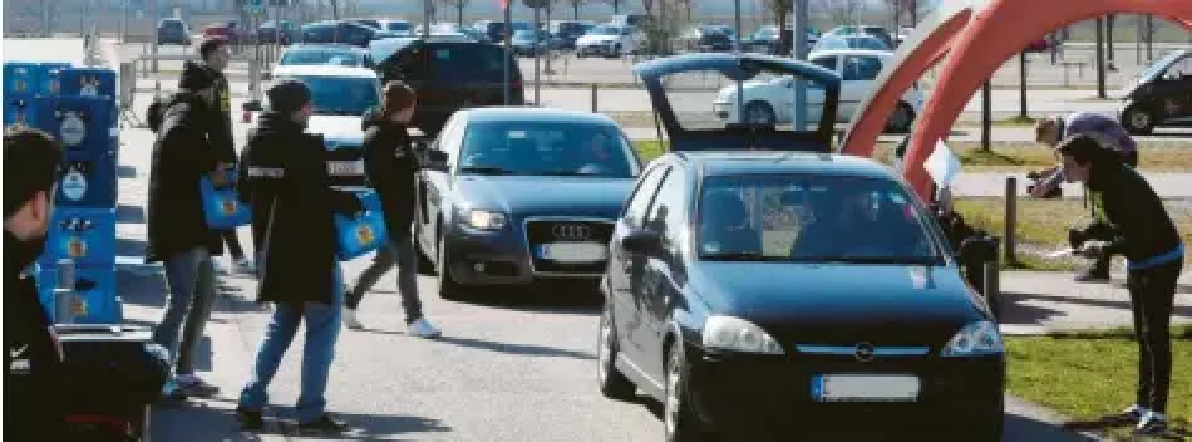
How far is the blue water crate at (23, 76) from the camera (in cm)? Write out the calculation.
Edge pixels: (3, 78), (39, 78)
Real span ≈ 27.7 cm
Span in the image = 39 - 3 = 36 px
Focal length ≈ 2580 px
Depth = focal length * real span / span in the image = 2580 * 27.7 / 36 = 1985.2 cm
